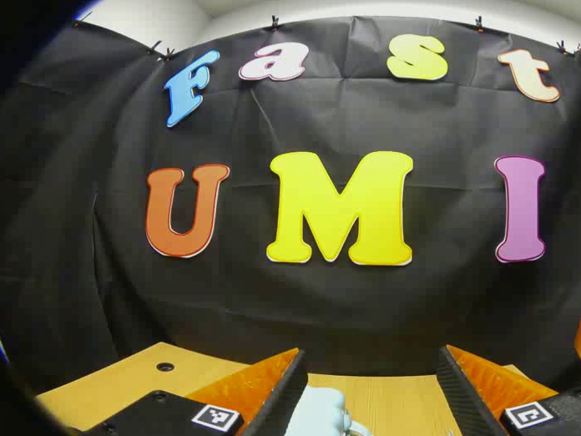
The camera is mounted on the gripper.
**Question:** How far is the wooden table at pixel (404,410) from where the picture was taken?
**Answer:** 36.6 centimeters

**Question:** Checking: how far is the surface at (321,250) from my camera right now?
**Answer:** 58.4 centimeters

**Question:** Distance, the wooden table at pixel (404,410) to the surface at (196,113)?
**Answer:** 103.9 centimeters

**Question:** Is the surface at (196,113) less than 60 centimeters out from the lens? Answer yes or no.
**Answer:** no

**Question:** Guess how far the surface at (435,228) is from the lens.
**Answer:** 51.8 centimeters

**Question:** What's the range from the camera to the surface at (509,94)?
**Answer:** 48.5 centimeters

